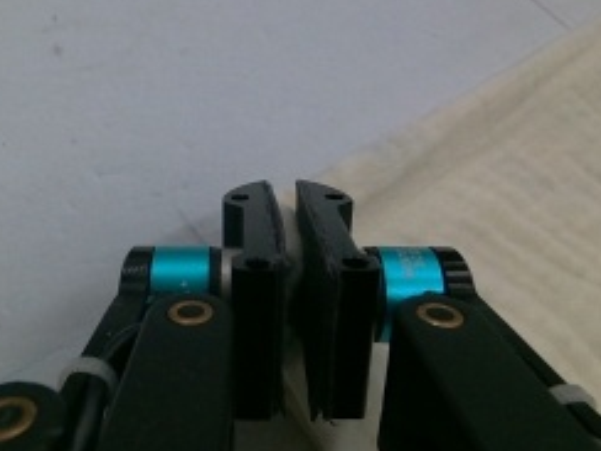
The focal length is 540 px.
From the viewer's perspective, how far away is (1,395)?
0.181 ft

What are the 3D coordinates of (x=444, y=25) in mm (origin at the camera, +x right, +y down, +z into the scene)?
(44, -62, 171)

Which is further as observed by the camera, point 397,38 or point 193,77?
point 397,38

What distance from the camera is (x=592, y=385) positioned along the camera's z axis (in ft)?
0.34

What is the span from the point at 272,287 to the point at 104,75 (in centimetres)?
8.6

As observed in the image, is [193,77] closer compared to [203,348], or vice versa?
[203,348]

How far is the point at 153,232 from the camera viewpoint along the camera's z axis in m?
0.11

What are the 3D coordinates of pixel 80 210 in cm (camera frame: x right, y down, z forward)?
(-4.8, -0.3, 11.1)

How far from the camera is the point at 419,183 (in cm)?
13.8

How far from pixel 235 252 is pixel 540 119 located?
11.4 cm

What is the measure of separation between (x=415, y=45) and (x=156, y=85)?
79mm

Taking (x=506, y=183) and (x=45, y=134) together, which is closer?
(x=45, y=134)

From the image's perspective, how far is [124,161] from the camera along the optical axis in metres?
0.12

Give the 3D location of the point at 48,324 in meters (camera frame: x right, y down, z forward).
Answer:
(-0.049, 0.019, 0.098)

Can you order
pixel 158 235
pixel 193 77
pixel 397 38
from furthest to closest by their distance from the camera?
1. pixel 397 38
2. pixel 193 77
3. pixel 158 235

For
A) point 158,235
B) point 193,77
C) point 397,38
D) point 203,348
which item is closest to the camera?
point 203,348

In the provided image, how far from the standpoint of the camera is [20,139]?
0.12 meters

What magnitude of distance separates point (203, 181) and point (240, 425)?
5.4cm

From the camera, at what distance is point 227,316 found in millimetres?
68

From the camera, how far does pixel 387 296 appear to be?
7.9 cm

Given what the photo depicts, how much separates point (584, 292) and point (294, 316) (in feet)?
0.26

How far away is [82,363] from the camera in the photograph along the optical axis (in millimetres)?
65

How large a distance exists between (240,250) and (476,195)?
0.258ft
